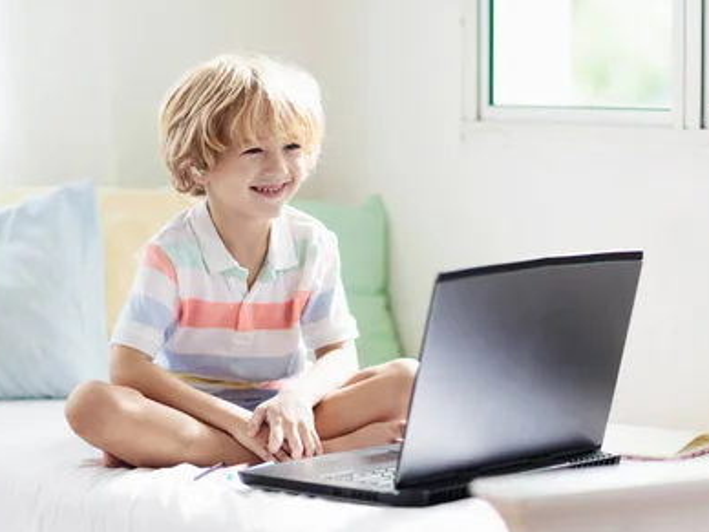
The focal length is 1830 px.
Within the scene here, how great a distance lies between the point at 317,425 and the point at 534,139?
42.0 inches

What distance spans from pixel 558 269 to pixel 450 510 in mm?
323

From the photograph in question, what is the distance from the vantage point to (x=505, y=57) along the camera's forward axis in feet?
11.6

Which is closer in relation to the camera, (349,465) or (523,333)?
(523,333)

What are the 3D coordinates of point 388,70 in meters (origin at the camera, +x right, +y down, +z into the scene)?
(0.07, -0.40, 3.73)

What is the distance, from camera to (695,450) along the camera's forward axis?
248 centimetres

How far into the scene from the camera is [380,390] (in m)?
2.47

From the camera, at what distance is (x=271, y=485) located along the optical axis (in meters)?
2.21

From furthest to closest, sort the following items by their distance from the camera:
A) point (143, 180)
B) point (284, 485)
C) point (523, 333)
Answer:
1. point (143, 180)
2. point (284, 485)
3. point (523, 333)

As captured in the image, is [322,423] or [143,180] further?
[143,180]

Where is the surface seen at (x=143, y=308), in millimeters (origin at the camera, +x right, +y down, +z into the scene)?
(-290, 58, 2510)

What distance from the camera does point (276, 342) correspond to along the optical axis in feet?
8.53

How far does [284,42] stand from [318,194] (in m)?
0.33

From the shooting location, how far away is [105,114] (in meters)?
3.63

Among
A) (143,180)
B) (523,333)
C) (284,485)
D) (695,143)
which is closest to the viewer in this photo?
(523,333)

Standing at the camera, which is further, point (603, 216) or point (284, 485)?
point (603, 216)

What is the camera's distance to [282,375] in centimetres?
264

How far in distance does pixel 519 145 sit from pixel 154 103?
77cm

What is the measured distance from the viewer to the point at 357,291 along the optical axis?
3.66 m

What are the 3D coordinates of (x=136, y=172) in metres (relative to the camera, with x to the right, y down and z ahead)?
(-0.44, -0.19, 3.68)

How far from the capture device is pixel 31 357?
311 cm

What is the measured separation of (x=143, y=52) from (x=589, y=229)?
1014 mm

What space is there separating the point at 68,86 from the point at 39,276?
1.79 feet
